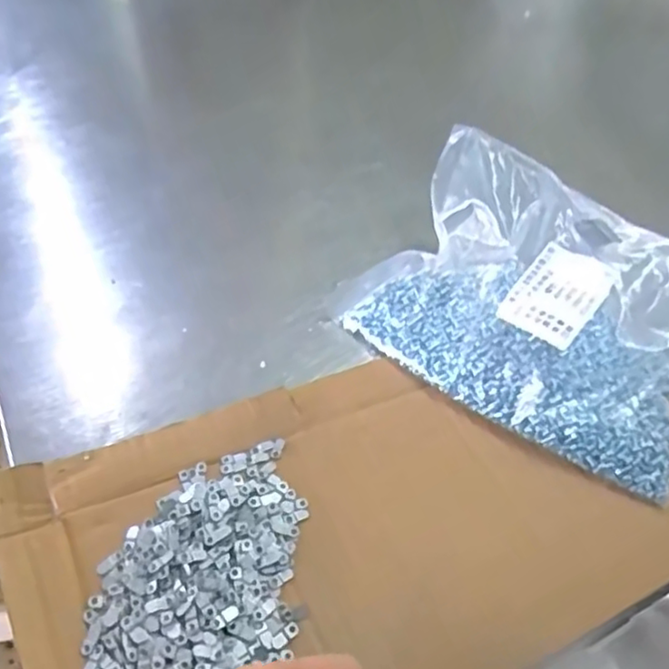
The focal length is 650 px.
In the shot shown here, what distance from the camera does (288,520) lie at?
0.949ft

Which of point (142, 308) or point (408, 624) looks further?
point (142, 308)

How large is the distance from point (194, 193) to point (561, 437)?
283mm

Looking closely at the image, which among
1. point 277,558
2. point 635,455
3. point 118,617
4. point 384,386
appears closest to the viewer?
point 118,617

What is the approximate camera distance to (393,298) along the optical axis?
1.262 feet

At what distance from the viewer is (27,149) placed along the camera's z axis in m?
0.464

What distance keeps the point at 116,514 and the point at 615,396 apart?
9.93 inches

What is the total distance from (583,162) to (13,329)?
76.7cm

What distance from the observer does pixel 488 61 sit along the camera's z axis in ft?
2.782

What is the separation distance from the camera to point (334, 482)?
0.308 meters

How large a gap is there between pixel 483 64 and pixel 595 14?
0.136 meters

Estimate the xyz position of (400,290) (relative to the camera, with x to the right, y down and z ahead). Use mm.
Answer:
(39, -26, 389)

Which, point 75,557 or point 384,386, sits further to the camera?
point 384,386

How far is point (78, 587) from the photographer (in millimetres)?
258

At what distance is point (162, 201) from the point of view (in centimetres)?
43.5

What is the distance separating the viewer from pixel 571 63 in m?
0.835

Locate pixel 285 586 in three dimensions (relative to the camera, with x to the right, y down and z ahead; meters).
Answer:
(-0.021, 0.108, 0.269)

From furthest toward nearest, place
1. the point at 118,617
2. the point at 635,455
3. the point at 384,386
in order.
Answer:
the point at 384,386 → the point at 635,455 → the point at 118,617

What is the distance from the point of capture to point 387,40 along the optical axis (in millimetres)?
1102

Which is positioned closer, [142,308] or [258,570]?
[258,570]

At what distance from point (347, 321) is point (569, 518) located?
0.158 meters

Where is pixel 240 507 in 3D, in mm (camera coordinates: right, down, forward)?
(-43, 79, 289)

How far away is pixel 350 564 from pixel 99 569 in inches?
4.32
